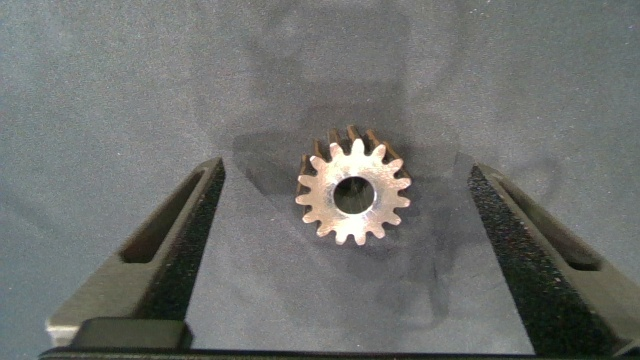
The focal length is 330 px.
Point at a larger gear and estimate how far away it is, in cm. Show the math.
Position in the image: (341, 195)
Edges: (299, 183), (405, 188)
Apparent span = sqrt((405 - 299)^2 + (188 - 183)^2) = 106 px
Actual span: about 4.0 cm
Distance from the camera = focal length * actual span / apparent span = 330 * 4.0 / 106 = 12.5 cm
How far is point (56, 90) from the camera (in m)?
0.131
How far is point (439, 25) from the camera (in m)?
0.125
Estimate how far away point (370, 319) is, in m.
0.175
